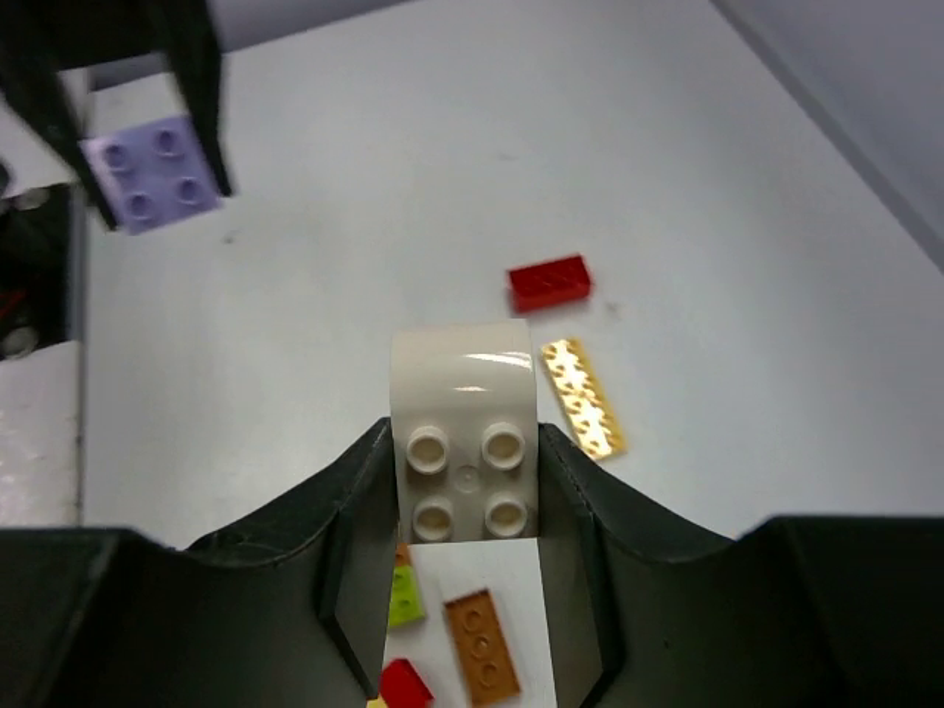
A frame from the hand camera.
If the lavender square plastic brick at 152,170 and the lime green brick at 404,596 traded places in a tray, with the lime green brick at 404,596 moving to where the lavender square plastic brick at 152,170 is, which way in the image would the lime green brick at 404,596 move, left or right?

Left.

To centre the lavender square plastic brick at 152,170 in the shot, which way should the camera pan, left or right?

Left.

